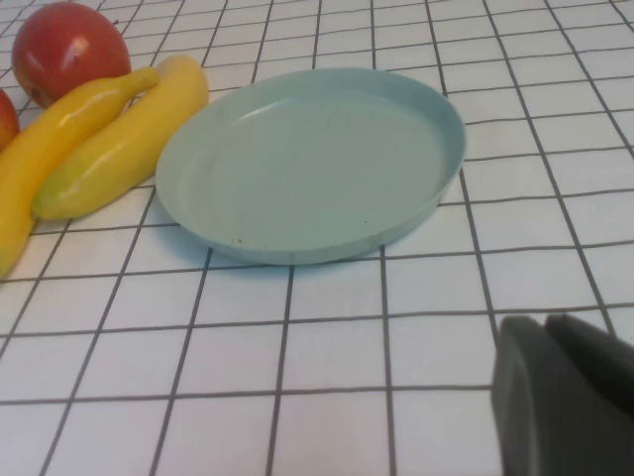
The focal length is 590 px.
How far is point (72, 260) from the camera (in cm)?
34.3
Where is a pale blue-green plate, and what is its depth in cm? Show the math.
Pixel: (308, 165)
Edge pixels: (158, 189), (464, 145)
Apparent size = √((464 − 158)² + (189 − 145)²) = 309 px
Physical size ≈ 18.2 cm
Distance = focal length × physical size ÷ apparent size = 590 × 18.2 ÷ 309 = 34.8 cm
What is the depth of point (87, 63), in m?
0.419
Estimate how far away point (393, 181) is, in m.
0.352
